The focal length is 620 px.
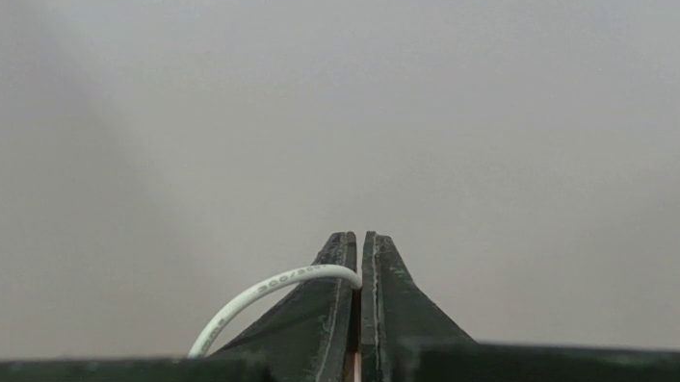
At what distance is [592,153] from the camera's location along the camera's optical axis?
328 millimetres

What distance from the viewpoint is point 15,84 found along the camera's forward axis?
43.5cm

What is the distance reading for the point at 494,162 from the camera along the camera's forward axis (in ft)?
1.15

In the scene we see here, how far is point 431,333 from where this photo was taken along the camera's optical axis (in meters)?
0.09

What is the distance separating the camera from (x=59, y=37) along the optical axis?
404 mm

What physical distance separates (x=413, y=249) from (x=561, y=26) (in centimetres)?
16.3

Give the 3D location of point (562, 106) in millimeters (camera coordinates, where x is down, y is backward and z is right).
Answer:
(-44, -321, 117)

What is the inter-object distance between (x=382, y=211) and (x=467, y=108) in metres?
0.09

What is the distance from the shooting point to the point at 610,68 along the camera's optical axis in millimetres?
304

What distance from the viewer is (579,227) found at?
35.1 centimetres

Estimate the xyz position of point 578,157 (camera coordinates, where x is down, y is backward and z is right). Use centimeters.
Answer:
(-1.8, -33.2, 12.9)

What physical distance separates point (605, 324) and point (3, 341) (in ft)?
1.76

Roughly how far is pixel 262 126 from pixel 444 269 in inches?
5.76

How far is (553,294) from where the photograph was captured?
1.242ft

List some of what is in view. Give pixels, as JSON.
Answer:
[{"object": "single white wire", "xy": [273, 286]}]

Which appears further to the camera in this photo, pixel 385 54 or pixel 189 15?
pixel 189 15

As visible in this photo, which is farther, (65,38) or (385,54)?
(65,38)

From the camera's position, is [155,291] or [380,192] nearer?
[380,192]
